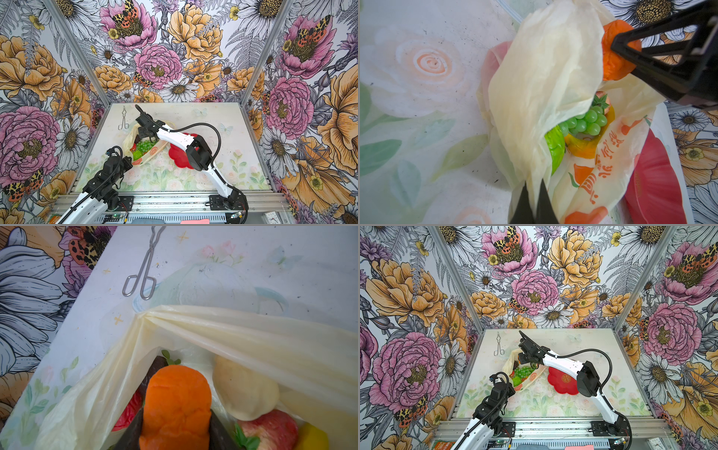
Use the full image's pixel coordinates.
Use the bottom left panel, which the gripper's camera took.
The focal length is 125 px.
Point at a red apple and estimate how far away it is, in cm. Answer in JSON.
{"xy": [271, 425], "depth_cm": 13.3}
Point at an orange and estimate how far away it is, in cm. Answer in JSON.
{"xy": [177, 394], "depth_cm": 7.8}
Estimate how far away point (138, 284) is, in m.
0.278
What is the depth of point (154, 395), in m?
0.079
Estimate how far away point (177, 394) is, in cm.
7.8
